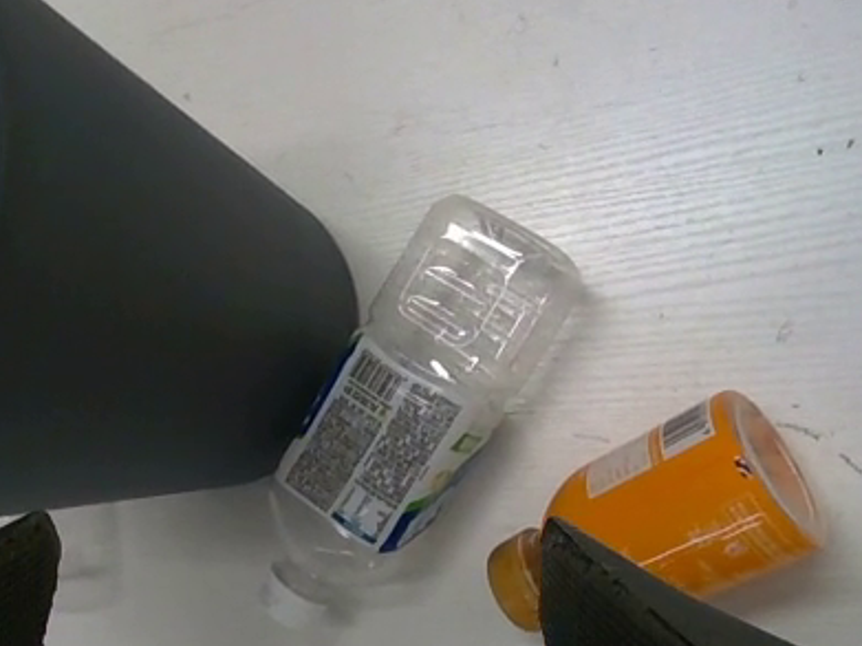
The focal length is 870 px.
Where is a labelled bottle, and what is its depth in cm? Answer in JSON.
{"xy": [470, 311], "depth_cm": 33.8}
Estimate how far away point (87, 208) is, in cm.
22.3
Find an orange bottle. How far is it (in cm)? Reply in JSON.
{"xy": [706, 503], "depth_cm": 28.4}
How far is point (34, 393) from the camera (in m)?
0.228
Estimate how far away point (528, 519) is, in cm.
38.2
